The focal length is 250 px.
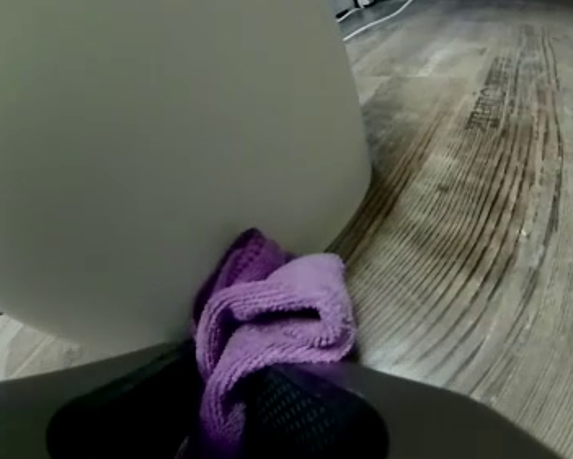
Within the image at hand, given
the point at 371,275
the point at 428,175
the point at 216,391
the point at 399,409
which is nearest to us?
the point at 399,409

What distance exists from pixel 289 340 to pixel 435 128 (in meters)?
0.217

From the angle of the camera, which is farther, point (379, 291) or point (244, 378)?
point (379, 291)

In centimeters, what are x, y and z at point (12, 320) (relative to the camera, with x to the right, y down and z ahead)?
(-47.7, 17.6, 25.3)

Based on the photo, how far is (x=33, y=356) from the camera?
18.2 centimetres

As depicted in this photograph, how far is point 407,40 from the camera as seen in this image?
1.284ft

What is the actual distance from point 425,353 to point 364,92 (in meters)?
0.301

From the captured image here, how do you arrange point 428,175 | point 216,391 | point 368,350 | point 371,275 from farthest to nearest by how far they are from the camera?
point 428,175
point 371,275
point 368,350
point 216,391

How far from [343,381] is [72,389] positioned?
75 mm

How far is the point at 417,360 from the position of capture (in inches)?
4.05

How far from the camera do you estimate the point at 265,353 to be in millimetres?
83

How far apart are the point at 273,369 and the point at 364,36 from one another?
0.675m

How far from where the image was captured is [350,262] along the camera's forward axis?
0.149m

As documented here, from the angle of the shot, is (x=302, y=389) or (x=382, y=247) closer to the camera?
(x=302, y=389)

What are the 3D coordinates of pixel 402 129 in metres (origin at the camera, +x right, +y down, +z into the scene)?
(0.110, -0.089, 0.219)

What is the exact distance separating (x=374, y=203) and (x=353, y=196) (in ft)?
0.059

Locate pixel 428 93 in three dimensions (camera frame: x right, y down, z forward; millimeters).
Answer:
(162, -143, 245)

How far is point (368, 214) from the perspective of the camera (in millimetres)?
169

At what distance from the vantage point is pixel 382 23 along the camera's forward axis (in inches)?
21.44

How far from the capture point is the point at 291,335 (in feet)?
0.293

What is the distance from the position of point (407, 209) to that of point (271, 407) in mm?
138

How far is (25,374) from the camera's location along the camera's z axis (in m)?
0.165

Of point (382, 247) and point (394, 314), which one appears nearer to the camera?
point (394, 314)
